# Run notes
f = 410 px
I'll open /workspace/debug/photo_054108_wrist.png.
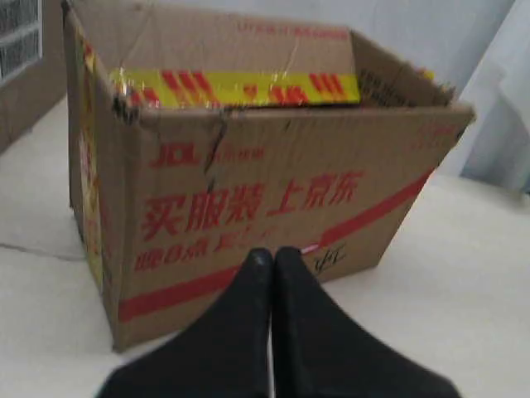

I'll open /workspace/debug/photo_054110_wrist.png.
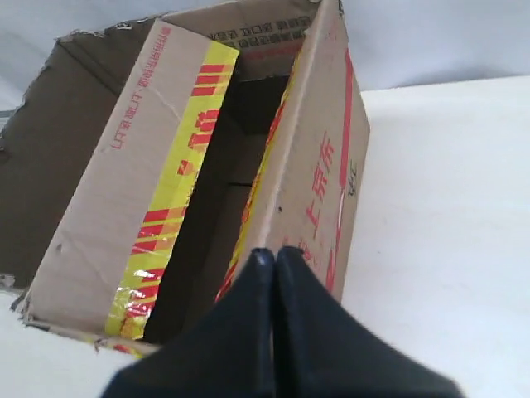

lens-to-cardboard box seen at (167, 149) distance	0.36 m
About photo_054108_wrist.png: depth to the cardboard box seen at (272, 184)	0.28 m
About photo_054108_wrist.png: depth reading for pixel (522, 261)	0.57 m
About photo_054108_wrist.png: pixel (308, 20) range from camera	0.60 m
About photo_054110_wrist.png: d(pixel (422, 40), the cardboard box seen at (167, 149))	0.29 m
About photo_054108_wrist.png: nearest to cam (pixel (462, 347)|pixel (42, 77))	Pixel (462, 347)
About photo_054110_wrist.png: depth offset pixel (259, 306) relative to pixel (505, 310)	-0.27 m
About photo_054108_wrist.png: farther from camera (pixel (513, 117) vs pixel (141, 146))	Pixel (513, 117)
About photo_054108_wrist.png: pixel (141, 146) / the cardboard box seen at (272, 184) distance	0.10 m
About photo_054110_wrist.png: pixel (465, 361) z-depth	0.34 m
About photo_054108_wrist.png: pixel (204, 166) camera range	0.24 m
